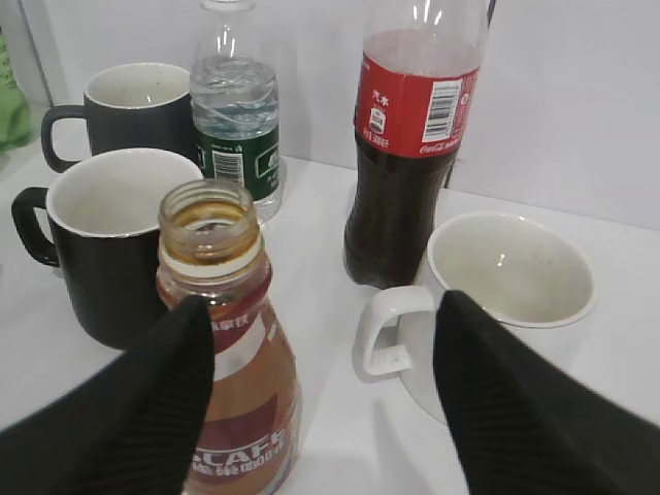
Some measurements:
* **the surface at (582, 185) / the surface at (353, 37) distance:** 8 inches
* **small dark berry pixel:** not visible
